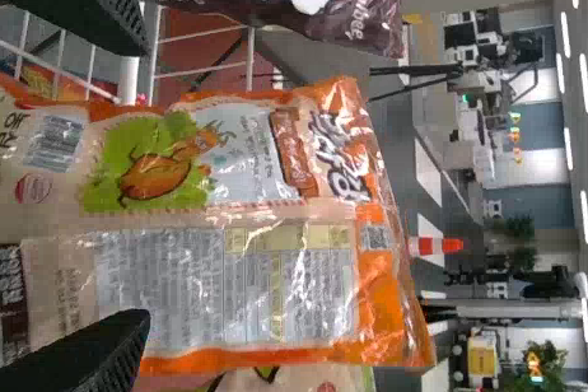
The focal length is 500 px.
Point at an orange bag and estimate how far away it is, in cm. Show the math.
Position in the image: (234, 214)
Endpoints: (173, 104), (184, 372)
Size in the image = sqrt((184 - 173)^2 + (372 - 104)^2) = 268 px
Actual size: about 12.7 cm
Depth = focal length * actual size / size in the image = 500 * 12.7 / 268 = 23.7 cm
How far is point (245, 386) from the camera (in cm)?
24.9
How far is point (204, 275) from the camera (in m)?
0.22
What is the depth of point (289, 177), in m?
0.23
